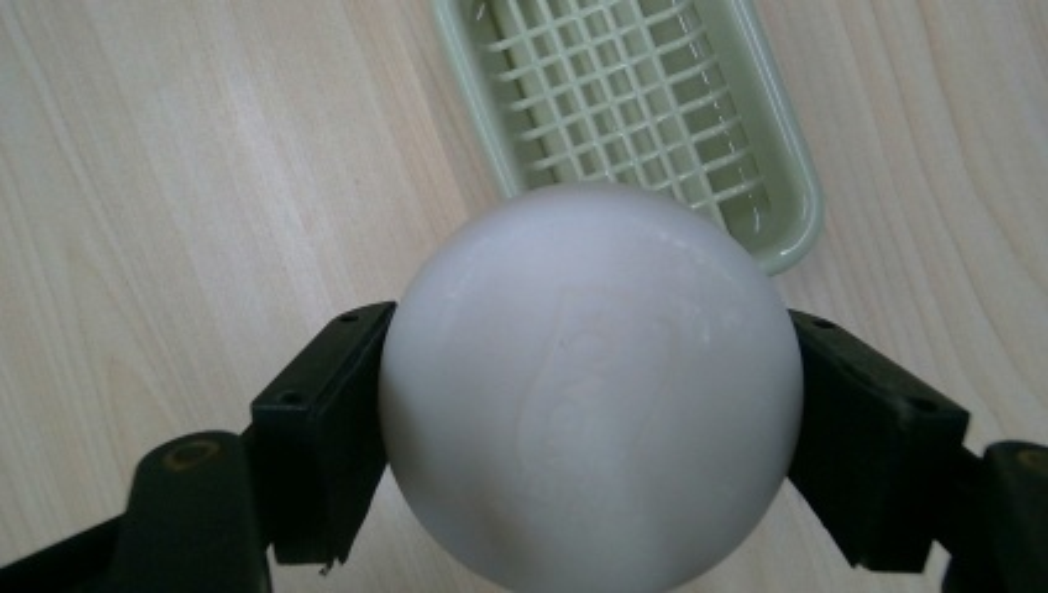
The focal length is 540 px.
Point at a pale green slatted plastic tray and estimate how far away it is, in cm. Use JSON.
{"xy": [624, 92], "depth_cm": 16.6}
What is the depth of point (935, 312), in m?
0.184
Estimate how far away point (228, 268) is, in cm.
18.4
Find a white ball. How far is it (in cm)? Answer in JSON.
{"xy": [591, 391], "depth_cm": 7.0}
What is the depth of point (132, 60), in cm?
18.3
